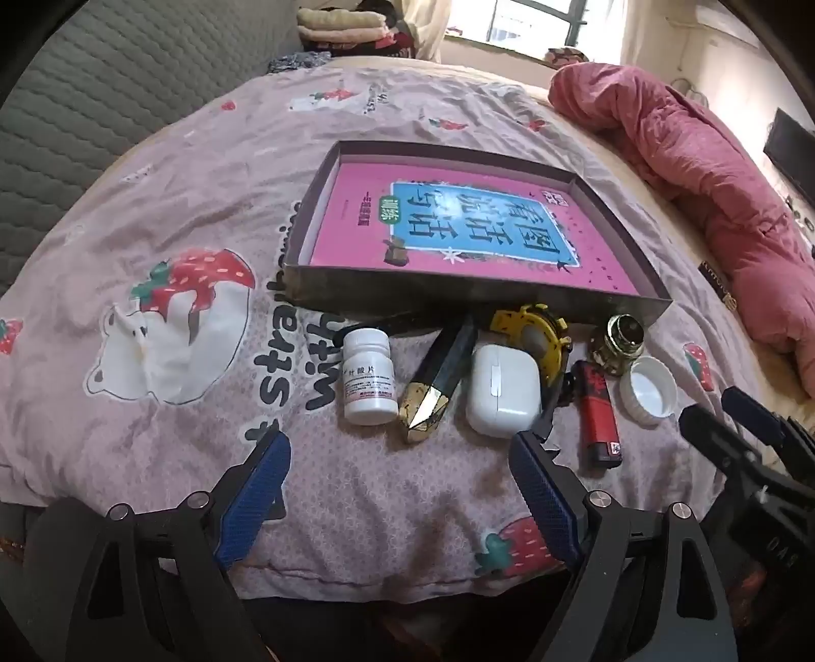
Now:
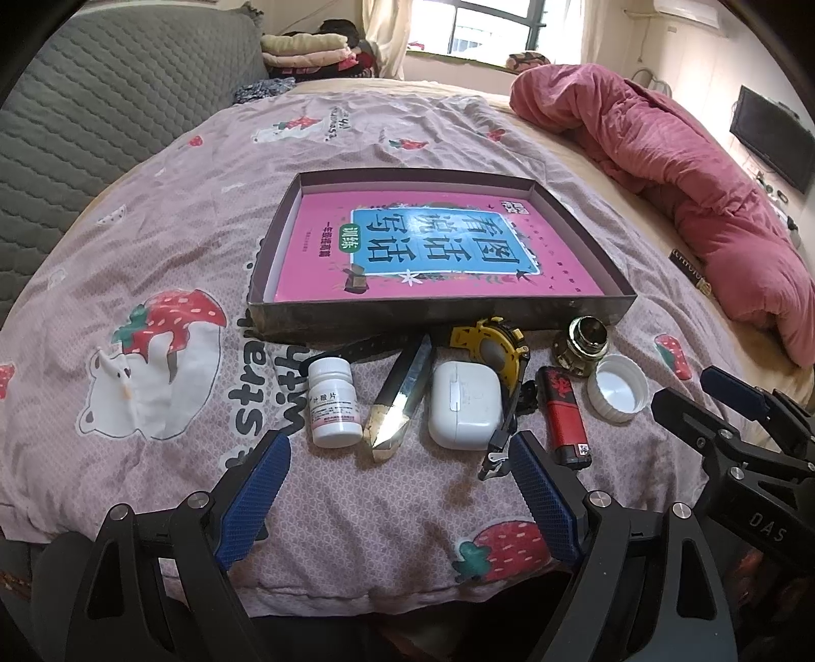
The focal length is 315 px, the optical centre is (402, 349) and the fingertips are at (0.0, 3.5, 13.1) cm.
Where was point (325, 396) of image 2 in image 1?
[363, 368]
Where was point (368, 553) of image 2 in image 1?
[392, 539]
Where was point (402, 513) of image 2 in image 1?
[432, 499]
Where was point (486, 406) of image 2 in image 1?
[525, 394]
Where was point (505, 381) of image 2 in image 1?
[544, 370]
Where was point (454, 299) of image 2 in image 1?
[496, 281]
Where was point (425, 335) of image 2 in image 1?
[467, 315]
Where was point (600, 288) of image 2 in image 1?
[636, 289]
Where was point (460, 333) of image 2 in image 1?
[502, 317]
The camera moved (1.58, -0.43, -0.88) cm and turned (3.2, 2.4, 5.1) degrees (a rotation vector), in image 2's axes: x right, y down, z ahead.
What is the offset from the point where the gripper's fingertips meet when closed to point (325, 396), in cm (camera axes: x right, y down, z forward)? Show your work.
Same point in image 1: (363, 368)
Lens distortion: small
Corrected for the turn = (363, 368) rotated by (-3.2, -2.4, -5.1) degrees = (352, 390)
Parallax in x = 352 - 325 = 27 px
Pixels from centre = 352 - 402 = -50 px
Depth = (focal length · move right - pixels from centre · move ahead) / parallax = (315 · 1.58 - (-50) · (-0.88)) / 27 = (497.7 - 44) / 27 = 453.7 / 27 = 16.8 cm
Right of the camera = (x - centre x) · depth / focal length = (325 - 402) · 16.8 / 315 = -4.1 cm
Down from the camera = (y - centre y) · depth / focal length = (396 - 349) · 16.8 / 315 = 2.5 cm
Offset = (right, down, depth) - fingertips = (-4.1, 2.5, 16.8) - (0.0, 3.5, 13.1) = (-4.1, -1.0, 3.7) cm
Between the fingers? no
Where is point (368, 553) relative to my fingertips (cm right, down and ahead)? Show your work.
Same point in image 1: (392, 539)
Lens distortion: too large to triangulate
Estimated depth ≈ 13.8 cm
Right of the camera ≈ -1.8 cm
Down from the camera ≈ 10.6 cm
Offset = (right, down, depth) - fingertips = (-1.8, 10.6, 13.8) - (0.0, 3.5, 13.1) = (-1.8, 7.1, 0.7) cm
Between the fingers? no
